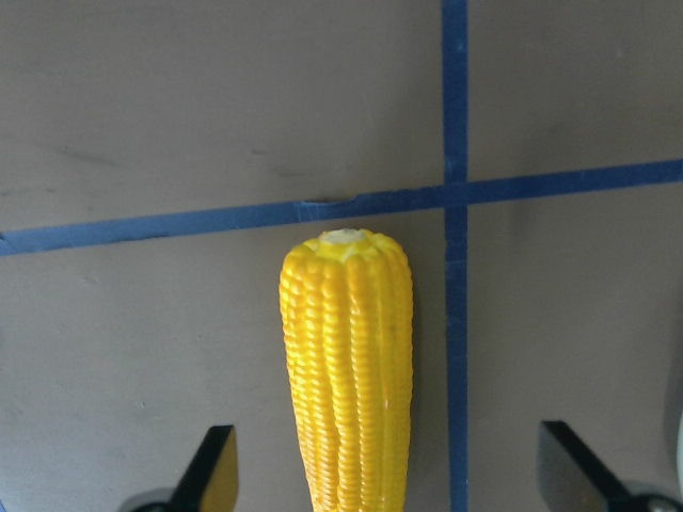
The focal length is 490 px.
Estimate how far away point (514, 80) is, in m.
0.192
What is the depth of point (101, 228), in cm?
20.2
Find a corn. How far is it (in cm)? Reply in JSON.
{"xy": [345, 280], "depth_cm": 17.5}
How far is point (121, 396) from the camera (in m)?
0.232
